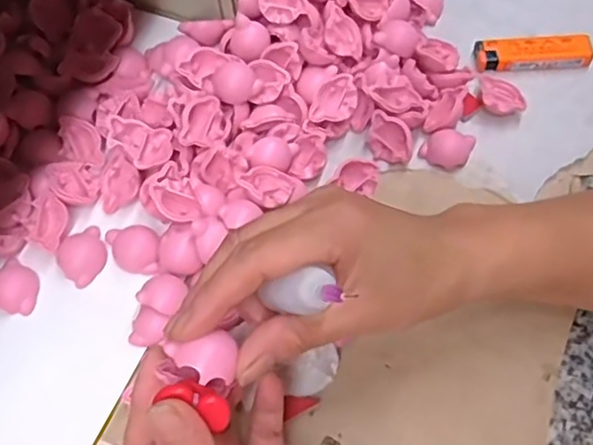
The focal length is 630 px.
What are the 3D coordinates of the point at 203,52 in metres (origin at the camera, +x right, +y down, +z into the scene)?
(-0.061, -0.112, 0.417)

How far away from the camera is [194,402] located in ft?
0.868

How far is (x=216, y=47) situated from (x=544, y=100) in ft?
0.760

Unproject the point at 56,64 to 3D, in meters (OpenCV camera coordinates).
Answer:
(-0.164, -0.108, 0.435)

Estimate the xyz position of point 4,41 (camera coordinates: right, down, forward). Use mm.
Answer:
(-193, -120, 422)

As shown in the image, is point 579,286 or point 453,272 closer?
point 453,272

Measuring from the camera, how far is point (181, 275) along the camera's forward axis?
38.1 centimetres

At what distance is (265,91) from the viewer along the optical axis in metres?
0.418

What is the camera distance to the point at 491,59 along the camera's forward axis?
0.451 metres

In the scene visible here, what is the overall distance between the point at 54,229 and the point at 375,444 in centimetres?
22.8

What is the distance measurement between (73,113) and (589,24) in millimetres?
380

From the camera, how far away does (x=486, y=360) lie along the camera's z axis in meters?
0.368

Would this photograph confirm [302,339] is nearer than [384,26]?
Yes

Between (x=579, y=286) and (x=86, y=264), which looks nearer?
(x=579, y=286)

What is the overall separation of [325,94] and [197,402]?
23.2cm

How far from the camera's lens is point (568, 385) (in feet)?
1.181

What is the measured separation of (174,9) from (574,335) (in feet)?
1.162

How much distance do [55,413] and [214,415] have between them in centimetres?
16.3

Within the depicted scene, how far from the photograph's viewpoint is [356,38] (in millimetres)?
435

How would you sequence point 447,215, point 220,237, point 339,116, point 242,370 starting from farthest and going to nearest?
point 339,116 → point 220,237 → point 447,215 → point 242,370

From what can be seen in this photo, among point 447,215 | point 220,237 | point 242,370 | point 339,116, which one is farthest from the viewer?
point 339,116

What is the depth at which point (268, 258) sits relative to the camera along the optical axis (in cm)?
25.7

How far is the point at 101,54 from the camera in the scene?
0.432 metres
